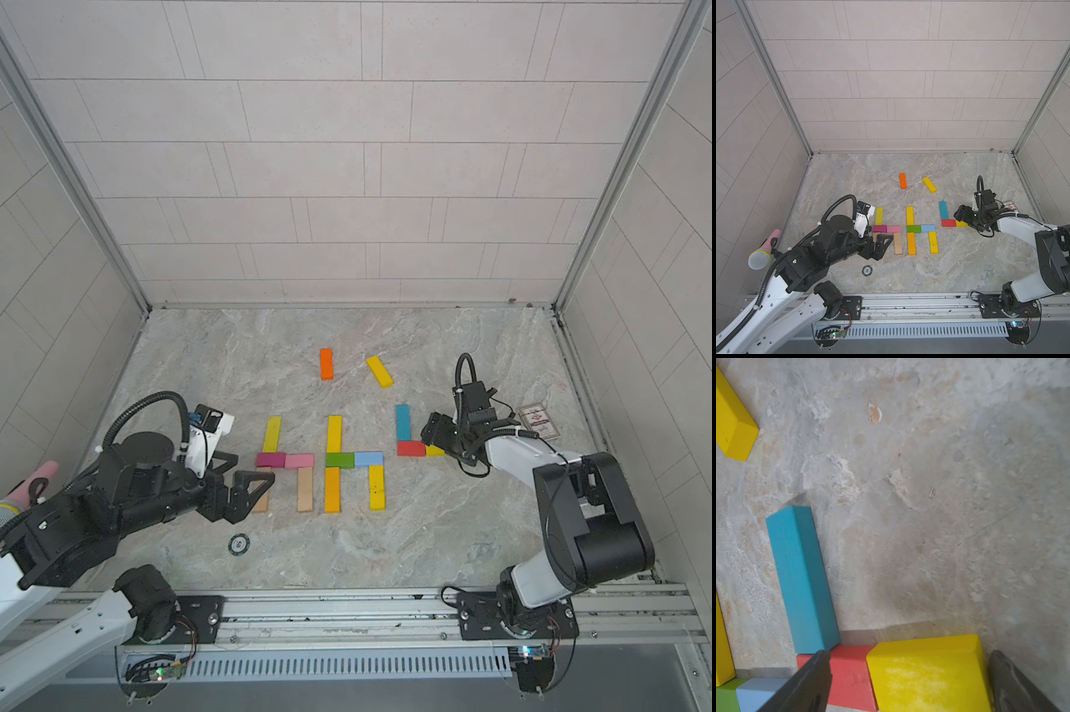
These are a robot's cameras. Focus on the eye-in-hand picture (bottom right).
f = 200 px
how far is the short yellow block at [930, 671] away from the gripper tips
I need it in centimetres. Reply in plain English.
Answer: The Euclidean distance from the gripper fingertips to the short yellow block at [930, 671] is 1.2 centimetres.
